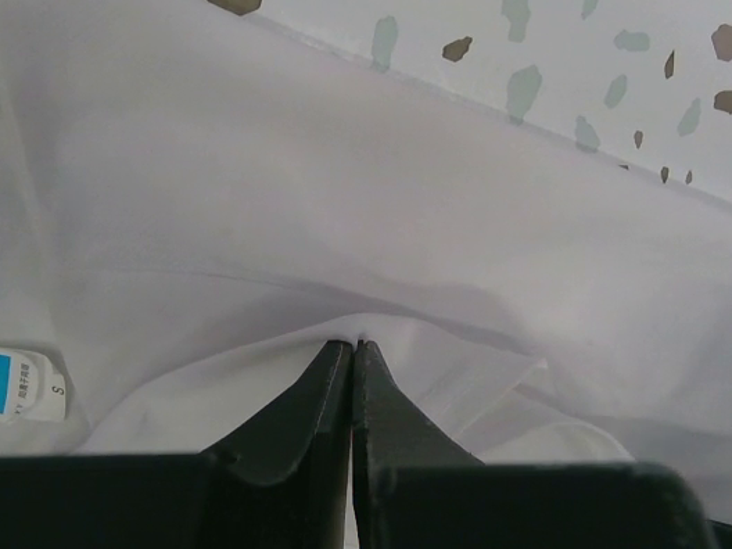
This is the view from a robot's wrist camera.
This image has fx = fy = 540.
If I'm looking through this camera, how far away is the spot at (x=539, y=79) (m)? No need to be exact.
0.17
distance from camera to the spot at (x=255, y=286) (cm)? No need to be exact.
18
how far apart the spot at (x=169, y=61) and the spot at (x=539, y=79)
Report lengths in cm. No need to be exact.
11
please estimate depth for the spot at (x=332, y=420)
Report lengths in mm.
89
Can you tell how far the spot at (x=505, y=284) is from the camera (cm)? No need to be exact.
20
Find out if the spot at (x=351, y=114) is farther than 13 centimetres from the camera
Yes.
